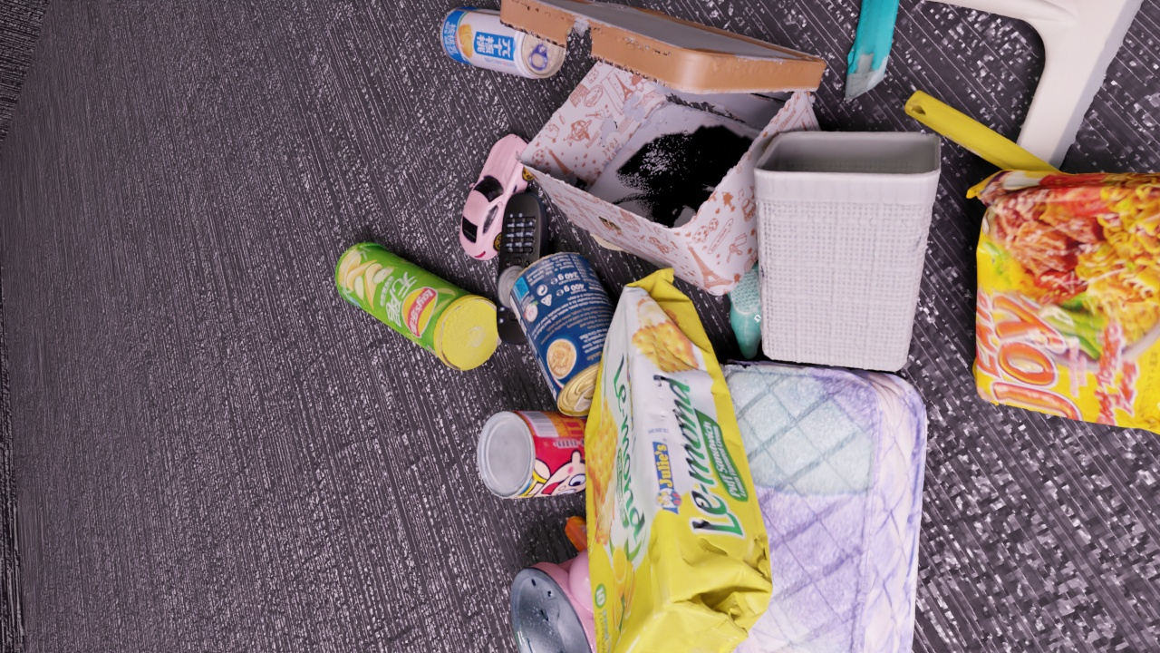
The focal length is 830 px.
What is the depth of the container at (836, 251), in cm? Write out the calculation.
Endpoints: (846, 131), (846, 367)
Real span ≈ 13.3 cm
Span in the image = 367 − 131 = 236 px
Depth = focal length × real span / span in the image = 830 × 13.3 / 236 = 46.8 cm
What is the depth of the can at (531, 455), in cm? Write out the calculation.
Endpoints: (476, 454), (583, 454)
Real span ≈ 8.4 cm
Span in the image = 583 − 476 = 107 px
Depth = focal length × real span / span in the image = 830 × 8.4 / 107 = 65.2 cm
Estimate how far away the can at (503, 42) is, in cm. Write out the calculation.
Endpoints: (440, 28), (565, 56)
Real span ≈ 11.9 cm
Span in the image = √((565 − 440)² + (56 − 28)²) = 128 px
Depth = focal length × real span / span in the image = 830 × 11.9 / 128 = 77.2 cm
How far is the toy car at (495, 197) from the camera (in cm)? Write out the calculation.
Endpoints: (521, 137), (468, 255)
Real span ≈ 12.0 cm
Span in the image = √((521 − 468)² + (255 − 137)²) = 129 px
Depth = focal length × real span / span in the image = 830 × 12.0 / 129 = 77.2 cm
